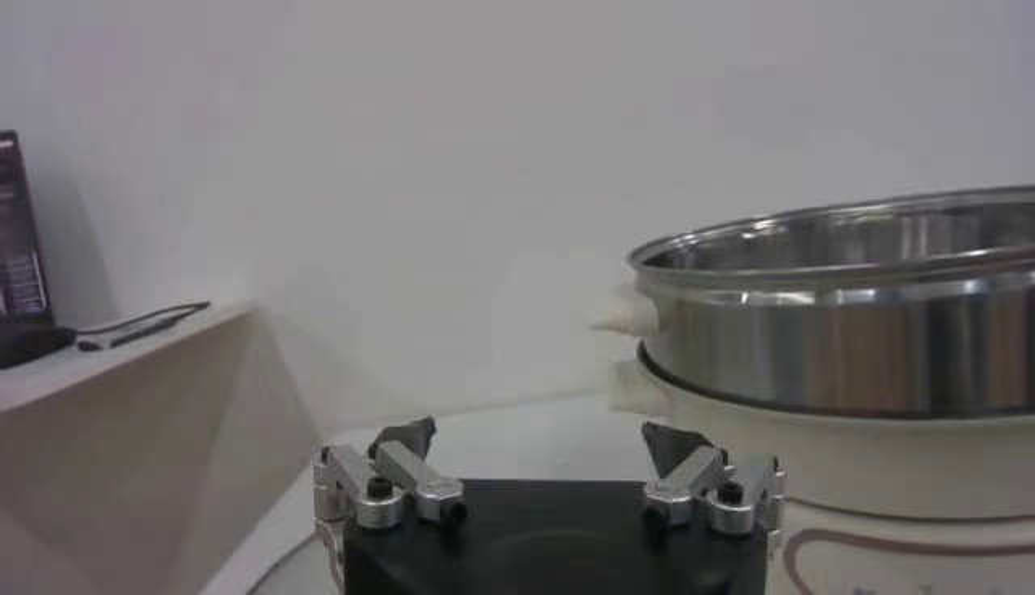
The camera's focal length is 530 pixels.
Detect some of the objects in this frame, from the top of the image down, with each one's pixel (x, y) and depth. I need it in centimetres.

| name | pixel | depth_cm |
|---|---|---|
| stainless steel steamer pot | [914, 306] | 22.3 |
| black computer mouse | [23, 345] | 51.2 |

